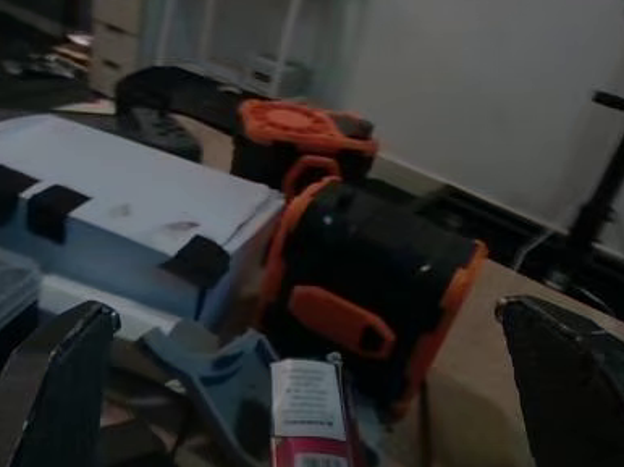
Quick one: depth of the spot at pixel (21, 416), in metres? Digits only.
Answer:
0.071
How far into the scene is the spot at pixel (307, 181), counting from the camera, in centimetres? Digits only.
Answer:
38.5
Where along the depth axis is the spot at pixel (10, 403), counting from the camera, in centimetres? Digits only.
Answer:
7.3
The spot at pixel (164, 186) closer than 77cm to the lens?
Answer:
yes
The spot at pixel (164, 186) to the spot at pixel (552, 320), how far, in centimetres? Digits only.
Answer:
28.1
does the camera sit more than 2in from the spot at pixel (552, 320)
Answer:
yes
